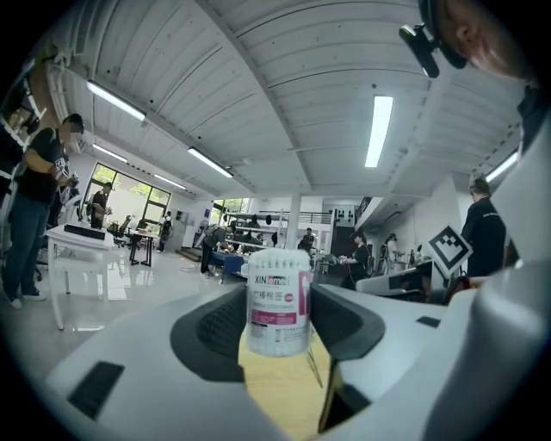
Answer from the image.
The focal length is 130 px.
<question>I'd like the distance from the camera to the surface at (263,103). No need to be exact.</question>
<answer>141 centimetres from the camera.</answer>
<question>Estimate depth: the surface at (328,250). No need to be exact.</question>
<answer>I'd estimate 495 centimetres.</answer>
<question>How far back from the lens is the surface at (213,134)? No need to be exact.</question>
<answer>About 206 centimetres from the camera.</answer>
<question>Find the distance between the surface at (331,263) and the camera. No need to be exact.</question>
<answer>That's 437 centimetres.</answer>
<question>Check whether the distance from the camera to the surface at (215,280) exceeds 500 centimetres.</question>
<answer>no</answer>
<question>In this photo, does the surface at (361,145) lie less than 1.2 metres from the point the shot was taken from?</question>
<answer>no</answer>
